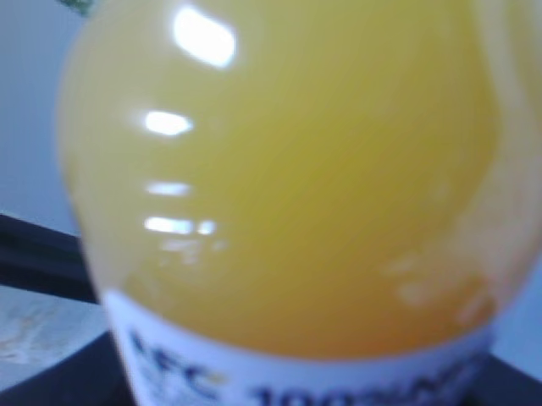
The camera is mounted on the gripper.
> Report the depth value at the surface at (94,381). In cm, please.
6.7
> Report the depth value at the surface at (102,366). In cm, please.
7.2
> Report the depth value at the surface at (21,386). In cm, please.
6.6
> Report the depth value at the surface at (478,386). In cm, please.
6.6
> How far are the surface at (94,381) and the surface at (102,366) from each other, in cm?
0.5
